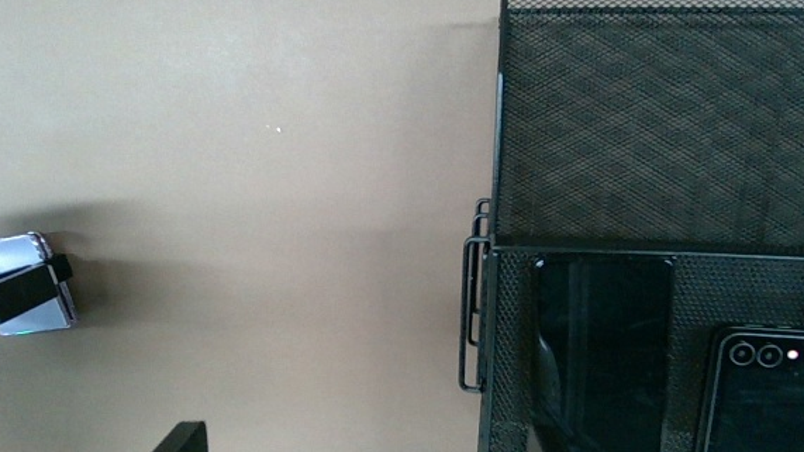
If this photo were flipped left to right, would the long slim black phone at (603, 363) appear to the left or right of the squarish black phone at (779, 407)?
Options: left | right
right

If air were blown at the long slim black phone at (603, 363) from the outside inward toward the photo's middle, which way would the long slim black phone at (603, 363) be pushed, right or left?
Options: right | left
left

